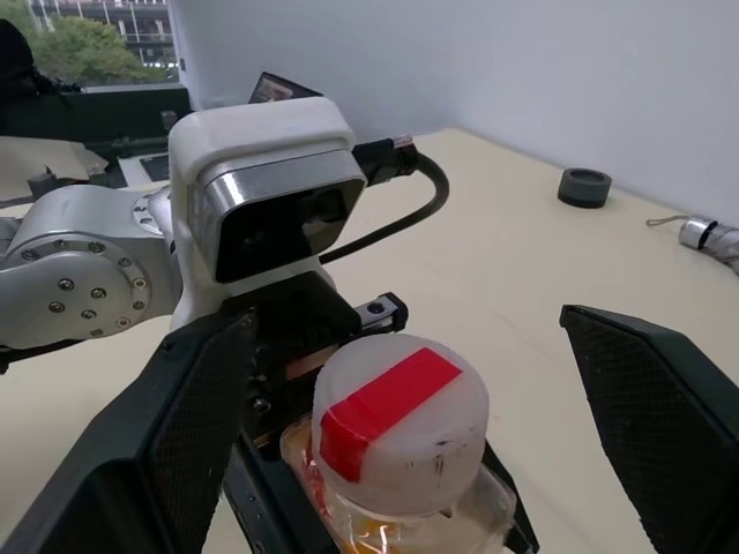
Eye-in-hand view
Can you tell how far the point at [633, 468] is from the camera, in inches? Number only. 3.0
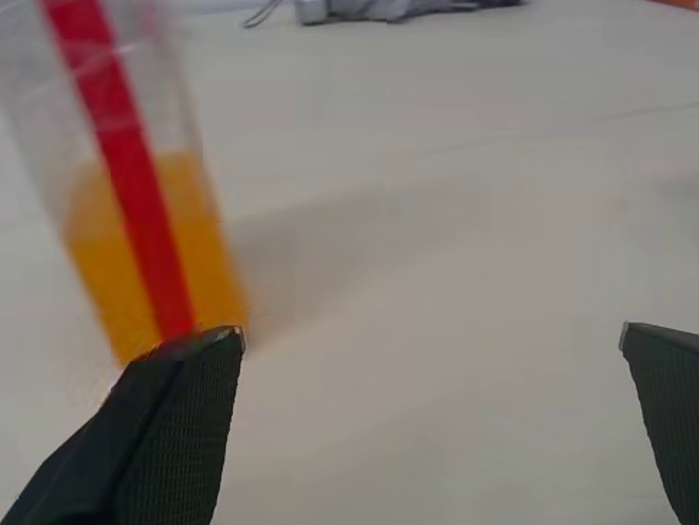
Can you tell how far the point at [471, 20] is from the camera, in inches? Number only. 21.1
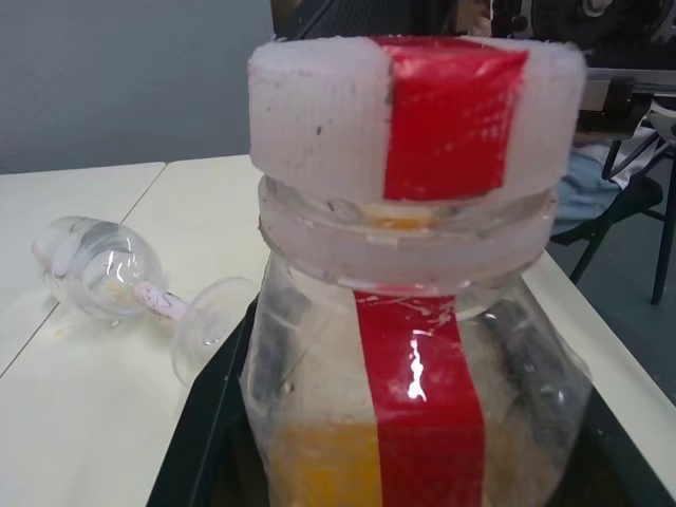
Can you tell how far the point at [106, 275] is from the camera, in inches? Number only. 10.8
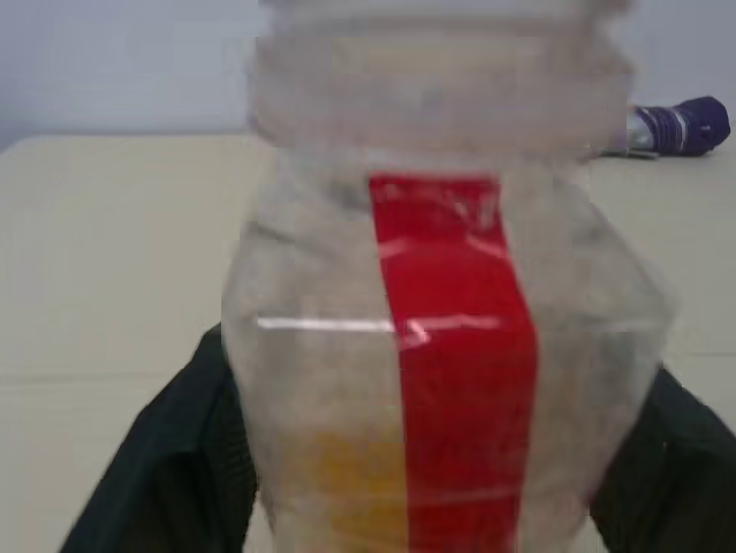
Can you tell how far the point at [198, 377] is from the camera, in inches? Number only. 2.7
